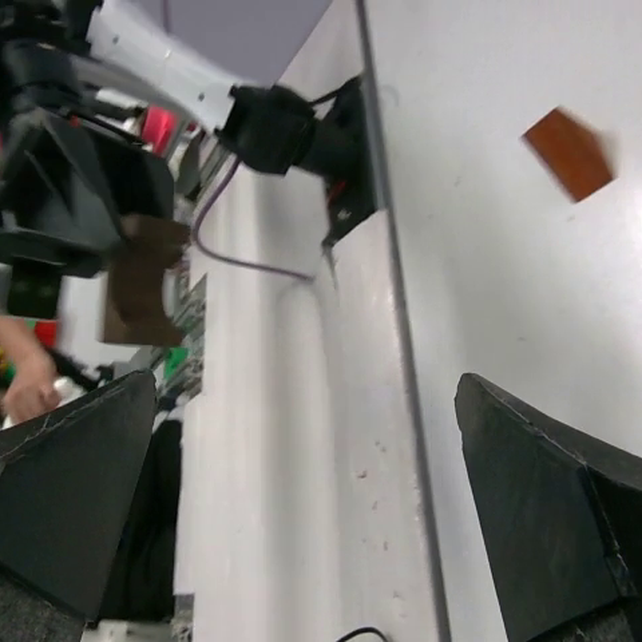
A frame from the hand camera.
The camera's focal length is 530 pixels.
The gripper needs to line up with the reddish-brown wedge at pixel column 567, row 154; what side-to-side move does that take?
161 mm to the right.
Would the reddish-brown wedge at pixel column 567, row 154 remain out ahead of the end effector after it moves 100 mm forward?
Yes.
